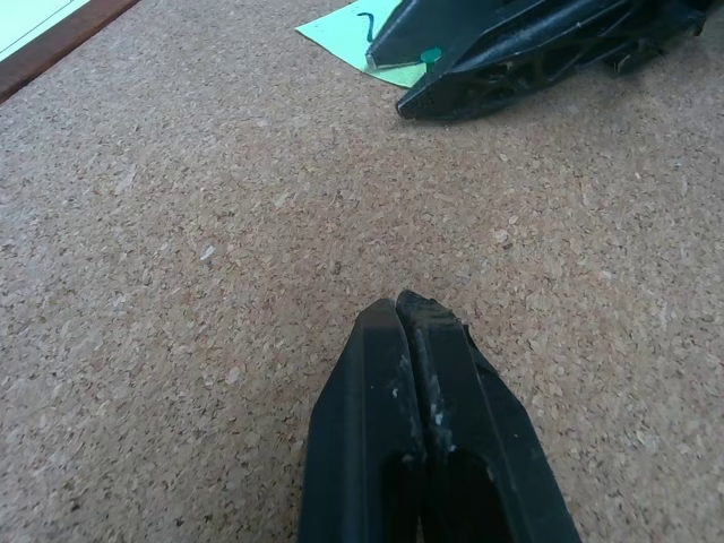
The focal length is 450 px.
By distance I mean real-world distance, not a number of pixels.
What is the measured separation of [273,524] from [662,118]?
6.41 inches

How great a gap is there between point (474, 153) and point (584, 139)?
0.04 m

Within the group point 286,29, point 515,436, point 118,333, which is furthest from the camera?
point 286,29

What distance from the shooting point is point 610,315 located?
10.5 centimetres

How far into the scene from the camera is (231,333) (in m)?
0.11

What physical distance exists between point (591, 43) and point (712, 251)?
7.0 cm

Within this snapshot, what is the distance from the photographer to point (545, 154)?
0.446 feet

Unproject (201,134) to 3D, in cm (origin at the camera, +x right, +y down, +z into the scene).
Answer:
(-5.3, -4.7, 14.7)

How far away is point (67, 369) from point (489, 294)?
0.10 metres

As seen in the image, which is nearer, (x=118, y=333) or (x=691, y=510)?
(x=691, y=510)

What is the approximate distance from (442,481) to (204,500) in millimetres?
53

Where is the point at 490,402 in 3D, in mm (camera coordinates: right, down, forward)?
(19, 19, 66)

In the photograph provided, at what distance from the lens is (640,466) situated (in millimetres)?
87

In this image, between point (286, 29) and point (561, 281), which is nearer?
point (561, 281)

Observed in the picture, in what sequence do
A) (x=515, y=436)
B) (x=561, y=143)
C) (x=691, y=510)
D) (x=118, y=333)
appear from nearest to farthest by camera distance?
(x=515, y=436)
(x=691, y=510)
(x=118, y=333)
(x=561, y=143)

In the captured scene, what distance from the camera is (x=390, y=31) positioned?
0.510ft

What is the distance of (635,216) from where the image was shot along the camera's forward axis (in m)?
0.12

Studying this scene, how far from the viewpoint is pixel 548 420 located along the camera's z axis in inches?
3.64

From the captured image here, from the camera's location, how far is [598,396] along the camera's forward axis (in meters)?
0.10

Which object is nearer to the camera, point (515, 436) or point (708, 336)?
point (515, 436)

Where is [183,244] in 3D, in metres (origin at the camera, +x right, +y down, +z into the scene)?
(-0.049, -0.008, 0.122)

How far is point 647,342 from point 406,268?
0.192 feet

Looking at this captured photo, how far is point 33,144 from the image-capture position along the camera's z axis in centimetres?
14.8
